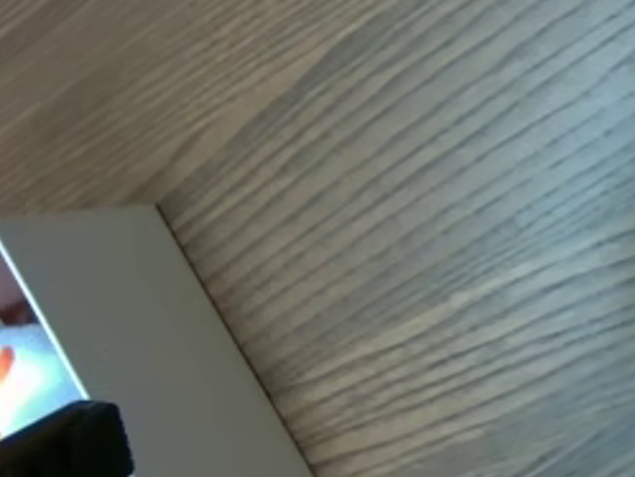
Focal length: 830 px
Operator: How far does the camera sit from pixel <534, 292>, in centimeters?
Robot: It's 32.8 centimeters away.
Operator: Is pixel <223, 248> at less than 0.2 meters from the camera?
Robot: Nope
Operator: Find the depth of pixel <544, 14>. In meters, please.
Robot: Depth: 0.315 meters.
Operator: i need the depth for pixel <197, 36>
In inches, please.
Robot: Estimated at 15.3 inches.
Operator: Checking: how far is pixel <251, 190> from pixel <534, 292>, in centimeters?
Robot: About 13.5 centimeters apart.
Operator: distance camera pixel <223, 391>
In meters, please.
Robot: 0.376 meters from the camera.
